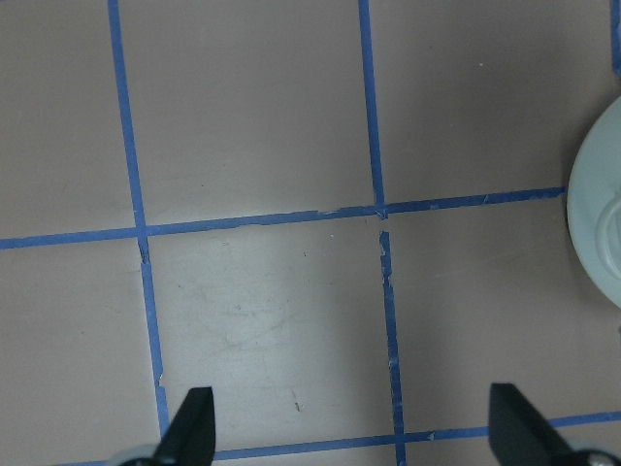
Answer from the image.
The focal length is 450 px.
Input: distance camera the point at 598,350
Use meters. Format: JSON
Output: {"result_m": 0.463}
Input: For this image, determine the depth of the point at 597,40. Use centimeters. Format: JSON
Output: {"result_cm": 43.8}
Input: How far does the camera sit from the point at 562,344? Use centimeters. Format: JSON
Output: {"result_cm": 46.2}
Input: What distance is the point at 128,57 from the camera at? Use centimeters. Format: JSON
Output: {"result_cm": 43.6}
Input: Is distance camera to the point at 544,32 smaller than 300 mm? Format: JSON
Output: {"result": false}
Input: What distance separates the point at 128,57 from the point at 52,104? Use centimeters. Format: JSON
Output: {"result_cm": 8.7}
